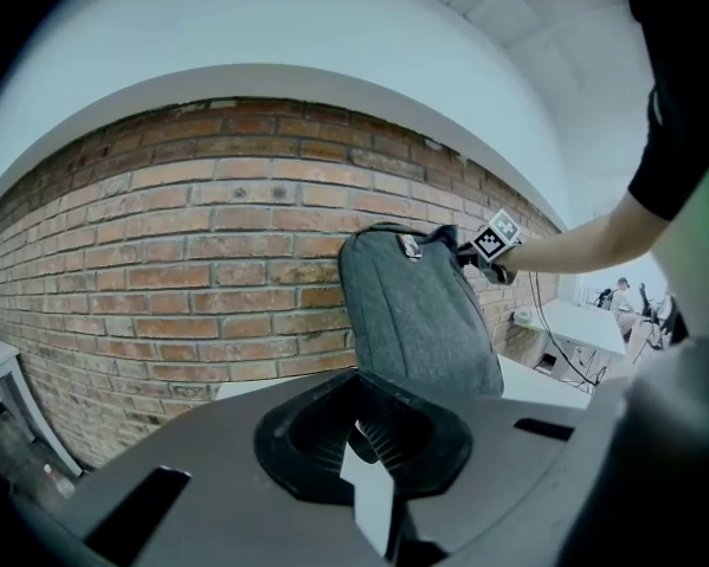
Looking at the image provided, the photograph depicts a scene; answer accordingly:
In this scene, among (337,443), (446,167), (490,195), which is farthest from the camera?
(490,195)

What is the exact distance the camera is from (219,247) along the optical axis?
32.0cm

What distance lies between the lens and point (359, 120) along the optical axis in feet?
1.24

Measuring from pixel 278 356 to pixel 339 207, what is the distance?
1.265 ft

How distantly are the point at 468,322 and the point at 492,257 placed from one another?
173mm

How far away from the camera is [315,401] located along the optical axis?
0.229ft

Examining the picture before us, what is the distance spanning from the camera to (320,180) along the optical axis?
0.38 metres

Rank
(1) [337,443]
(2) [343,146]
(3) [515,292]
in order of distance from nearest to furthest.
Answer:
(1) [337,443], (2) [343,146], (3) [515,292]

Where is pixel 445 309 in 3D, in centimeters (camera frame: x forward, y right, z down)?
(27.3, 15.0, 4.3)

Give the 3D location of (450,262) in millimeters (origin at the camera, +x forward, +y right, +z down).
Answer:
(366, 212, -47)

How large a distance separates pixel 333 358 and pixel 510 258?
48.4 centimetres

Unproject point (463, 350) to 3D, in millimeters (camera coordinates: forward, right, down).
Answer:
(230, 161, 100)

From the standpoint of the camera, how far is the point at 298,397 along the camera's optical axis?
7.3 cm

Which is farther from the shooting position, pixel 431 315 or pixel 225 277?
pixel 225 277

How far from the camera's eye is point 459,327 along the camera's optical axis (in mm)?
253

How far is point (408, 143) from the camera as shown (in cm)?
44.0

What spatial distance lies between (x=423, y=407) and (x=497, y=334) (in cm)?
100.3

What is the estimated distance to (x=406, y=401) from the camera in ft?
0.22

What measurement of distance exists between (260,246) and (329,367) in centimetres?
34.2

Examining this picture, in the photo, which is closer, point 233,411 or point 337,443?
point 233,411

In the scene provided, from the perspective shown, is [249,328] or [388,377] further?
[249,328]

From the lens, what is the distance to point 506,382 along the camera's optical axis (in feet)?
1.11

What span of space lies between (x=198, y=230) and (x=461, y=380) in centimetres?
55.0
